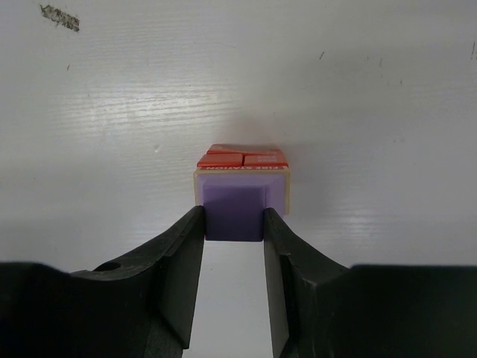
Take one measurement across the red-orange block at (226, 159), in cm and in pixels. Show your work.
Real size ≈ 2.9 cm
Opposite edges: (199, 160), (242, 159)
Size in the image = √((242 - 199)² + (160 - 159)²) = 43 px
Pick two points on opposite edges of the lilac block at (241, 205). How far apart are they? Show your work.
Real size ≈ 3.4 cm
Opposite edges: (241, 174), (241, 240)
Size in the image = 240 - 174 = 66 px
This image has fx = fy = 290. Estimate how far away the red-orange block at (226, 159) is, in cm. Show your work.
Depth = focal length × real size / size in the image = 290 × 2.9 / 43 = 19.6 cm
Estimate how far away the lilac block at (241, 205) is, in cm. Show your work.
Depth = focal length × real size / size in the image = 290 × 3.4 / 66 = 14.9 cm
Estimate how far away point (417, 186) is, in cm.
25.2
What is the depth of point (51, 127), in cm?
24.9
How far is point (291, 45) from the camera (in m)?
0.226
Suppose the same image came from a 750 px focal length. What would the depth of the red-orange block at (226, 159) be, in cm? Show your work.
Depth = focal length × real size / size in the image = 750 × 2.9 / 43 = 50.6 cm
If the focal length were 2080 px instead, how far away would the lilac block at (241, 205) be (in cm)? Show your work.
Depth = focal length × real size / size in the image = 2080 × 3.4 / 66 = 107.2 cm
